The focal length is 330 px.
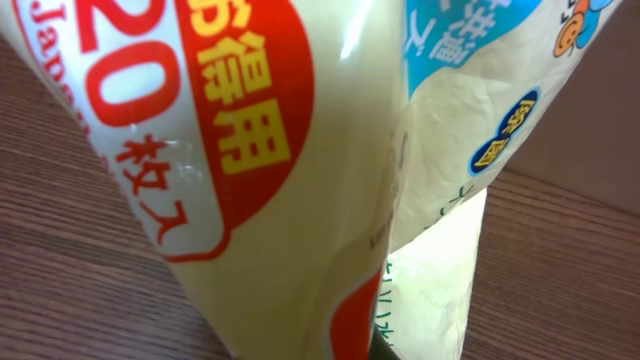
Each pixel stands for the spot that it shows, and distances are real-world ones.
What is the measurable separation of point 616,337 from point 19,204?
0.450 metres

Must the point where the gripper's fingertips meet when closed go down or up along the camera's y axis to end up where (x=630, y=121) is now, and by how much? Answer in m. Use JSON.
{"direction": "up", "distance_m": 0.078}

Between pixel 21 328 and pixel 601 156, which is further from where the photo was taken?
pixel 601 156

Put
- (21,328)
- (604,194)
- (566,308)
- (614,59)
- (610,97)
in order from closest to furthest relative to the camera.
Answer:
(21,328) < (614,59) < (610,97) < (566,308) < (604,194)

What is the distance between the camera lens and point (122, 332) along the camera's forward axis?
0.623 feet

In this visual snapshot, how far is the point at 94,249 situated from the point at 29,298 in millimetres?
40

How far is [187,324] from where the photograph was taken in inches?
7.82

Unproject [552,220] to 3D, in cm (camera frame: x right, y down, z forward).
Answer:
(21.4, 3.8, 29.3)

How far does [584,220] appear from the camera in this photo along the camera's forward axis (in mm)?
302

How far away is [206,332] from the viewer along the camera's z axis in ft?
0.654

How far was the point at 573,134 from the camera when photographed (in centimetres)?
26.7

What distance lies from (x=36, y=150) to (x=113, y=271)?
101mm

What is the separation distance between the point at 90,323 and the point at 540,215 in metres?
0.355

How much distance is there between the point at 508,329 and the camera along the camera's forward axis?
9.62 inches

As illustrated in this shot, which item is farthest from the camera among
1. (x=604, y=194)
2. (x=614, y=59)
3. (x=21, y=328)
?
(x=604, y=194)

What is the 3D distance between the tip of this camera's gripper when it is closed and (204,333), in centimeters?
13.9

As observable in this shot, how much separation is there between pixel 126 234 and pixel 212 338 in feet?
0.285

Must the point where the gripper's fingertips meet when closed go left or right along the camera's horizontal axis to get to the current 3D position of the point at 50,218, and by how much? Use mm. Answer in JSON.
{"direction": "left", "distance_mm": 169}

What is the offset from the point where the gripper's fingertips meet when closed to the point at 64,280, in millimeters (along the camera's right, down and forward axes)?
(-152, 26, 98)

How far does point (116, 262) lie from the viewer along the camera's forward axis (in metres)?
0.203

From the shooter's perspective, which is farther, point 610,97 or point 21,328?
point 610,97

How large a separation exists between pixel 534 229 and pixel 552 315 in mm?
70

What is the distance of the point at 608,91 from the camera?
0.740ft

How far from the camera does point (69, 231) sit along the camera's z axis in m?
0.204

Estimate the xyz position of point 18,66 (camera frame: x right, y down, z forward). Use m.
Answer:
(-0.219, -0.082, 0.236)

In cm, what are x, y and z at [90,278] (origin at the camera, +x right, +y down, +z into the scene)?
(-13.9, 6.1, 19.6)

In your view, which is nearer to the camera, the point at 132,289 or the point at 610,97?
the point at 132,289
